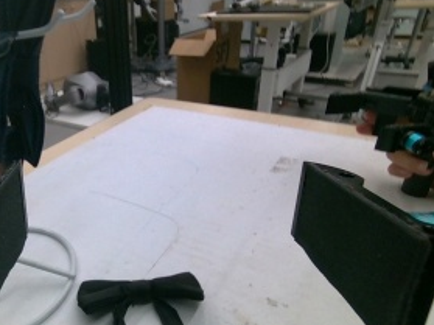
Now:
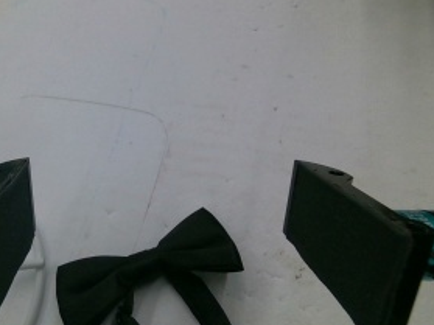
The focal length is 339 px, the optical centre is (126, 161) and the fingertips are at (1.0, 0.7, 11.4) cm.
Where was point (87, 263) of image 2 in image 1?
[103, 280]
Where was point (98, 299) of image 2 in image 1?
[105, 294]
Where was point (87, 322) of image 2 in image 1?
[94, 304]
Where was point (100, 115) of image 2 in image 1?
[138, 212]
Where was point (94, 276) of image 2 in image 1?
[105, 284]
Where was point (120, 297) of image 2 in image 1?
[120, 297]
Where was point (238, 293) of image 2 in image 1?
out of view
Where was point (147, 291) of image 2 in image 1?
[137, 309]
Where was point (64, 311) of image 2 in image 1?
[80, 300]
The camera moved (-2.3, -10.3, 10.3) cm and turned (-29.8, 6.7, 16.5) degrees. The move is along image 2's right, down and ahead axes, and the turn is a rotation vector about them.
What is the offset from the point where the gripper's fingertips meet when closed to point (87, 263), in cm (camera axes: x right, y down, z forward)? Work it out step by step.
Match in image 1: (103, 280)
Lens distortion: small
Without the rotation = (103, 280) rotated by (29.8, -6.7, -16.5) degrees = (73, 108)
Disparity in y = 108 − 263 = -155 px
Pixels from centre = 108 − 161 = -53 px
Depth = (focal length × move down − pixels from centre × move ahead) / disparity = (339 × (-10.3) − (-53) × 10.3) / (-155) = (-3491.7 − (-545.9)) / (-155) = -2945.8 / (-155) = 19.0 cm
Right of the camera = (x − centre x) × depth / focal length = (87 − 126) × 19.0 / 339 = -2.2 cm
Down from the camera = (y − centre y) × depth / focal length = (263 − 161) × 19.0 / 339 = 5.7 cm
Offset = (right, down, depth) − fingertips = (-2.2, 5.7, 19.0) − (1.0, 0.7, 11.4) = (-3.2, 5.0, 7.6) cm
Between the fingers? no
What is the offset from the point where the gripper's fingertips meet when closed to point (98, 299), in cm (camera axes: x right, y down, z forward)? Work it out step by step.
Match in image 1: (105, 294)
Lens distortion: small
Without the rotation = (105, 294) rotated by (29.8, -6.7, -16.5) degrees = (79, 120)
Disparity in y = 120 − 299 = -179 px
Pixels from centre = 120 − 161 = -41 px
Depth = (focal length × move down − pixels from centre × move ahead) / disparity = (339 × (-10.3) − (-41) × 10.3) / (-179) = (-3491.7 − (-422.3)) / (-179) = -3069.4 / (-179) = 17.1 cm
Right of the camera = (x − centre x) × depth / focal length = (98 − 126) × 17.1 / 339 = -1.4 cm
Down from the camera = (y − centre y) × depth / focal length = (299 − 161) × 17.1 / 339 = 7.0 cm
Offset = (right, down, depth) − fingertips = (-1.4, 7.0, 17.1) − (1.0, 0.7, 11.4) = (-2.4, 6.3, 5.7) cm
Between the fingers? no
